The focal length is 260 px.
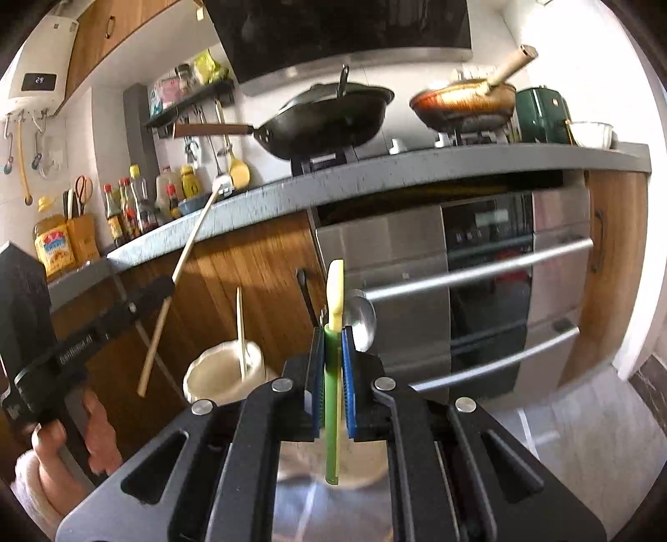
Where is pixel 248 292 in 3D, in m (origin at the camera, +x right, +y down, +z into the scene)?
(-0.143, 0.033, 0.432)

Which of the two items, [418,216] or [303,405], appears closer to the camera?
[303,405]

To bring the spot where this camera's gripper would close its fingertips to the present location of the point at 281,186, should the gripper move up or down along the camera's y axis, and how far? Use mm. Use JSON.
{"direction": "up", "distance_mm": 156}

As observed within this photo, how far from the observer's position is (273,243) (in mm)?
397

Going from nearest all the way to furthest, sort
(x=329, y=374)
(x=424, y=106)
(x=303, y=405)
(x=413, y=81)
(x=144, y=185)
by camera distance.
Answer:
(x=303, y=405)
(x=329, y=374)
(x=424, y=106)
(x=144, y=185)
(x=413, y=81)

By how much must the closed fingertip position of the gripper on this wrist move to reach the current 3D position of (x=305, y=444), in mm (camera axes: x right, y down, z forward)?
(-21, 99, 41)

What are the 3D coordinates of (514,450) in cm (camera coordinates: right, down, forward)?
(5.0, 4.8, 4.3)

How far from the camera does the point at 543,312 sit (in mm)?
411

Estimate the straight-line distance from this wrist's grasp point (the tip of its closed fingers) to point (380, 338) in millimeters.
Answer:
343

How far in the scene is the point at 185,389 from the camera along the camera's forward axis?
7.27 inches

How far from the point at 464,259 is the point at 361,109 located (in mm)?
379

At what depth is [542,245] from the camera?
0.363m

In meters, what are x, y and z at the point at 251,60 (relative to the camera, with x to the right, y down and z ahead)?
(-0.272, -0.732, 0.624)

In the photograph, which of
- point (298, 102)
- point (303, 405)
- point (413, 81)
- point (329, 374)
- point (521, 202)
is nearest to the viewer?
point (303, 405)

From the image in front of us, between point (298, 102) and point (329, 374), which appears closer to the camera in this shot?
point (329, 374)

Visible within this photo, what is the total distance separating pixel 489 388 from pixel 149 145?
4.781ft

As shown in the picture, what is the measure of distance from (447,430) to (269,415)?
2.11 inches

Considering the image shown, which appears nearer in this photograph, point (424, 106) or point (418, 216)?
point (418, 216)

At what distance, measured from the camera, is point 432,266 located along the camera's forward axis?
0.396 meters

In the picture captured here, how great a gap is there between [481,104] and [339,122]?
0.344 metres

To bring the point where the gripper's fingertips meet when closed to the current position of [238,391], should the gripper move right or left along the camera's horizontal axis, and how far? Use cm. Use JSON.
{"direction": "left", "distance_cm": 7.2}

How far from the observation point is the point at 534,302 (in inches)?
15.95

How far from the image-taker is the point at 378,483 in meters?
0.196

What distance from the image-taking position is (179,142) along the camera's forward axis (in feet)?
2.728

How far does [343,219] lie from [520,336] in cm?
45.5

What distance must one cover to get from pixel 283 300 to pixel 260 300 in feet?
0.140

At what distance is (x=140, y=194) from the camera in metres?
0.636
